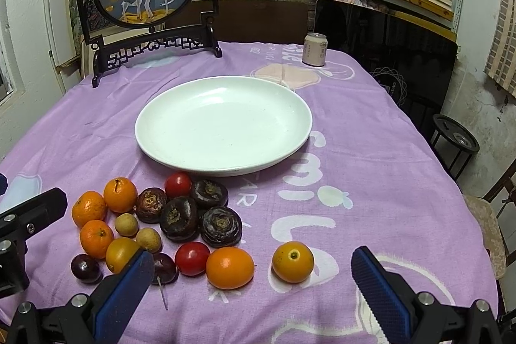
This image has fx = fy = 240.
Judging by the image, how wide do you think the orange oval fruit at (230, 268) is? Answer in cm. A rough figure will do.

4 cm.

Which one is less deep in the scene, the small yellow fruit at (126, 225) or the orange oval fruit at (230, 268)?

The orange oval fruit.

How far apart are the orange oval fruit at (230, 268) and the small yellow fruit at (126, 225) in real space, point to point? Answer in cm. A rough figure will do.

12 cm.

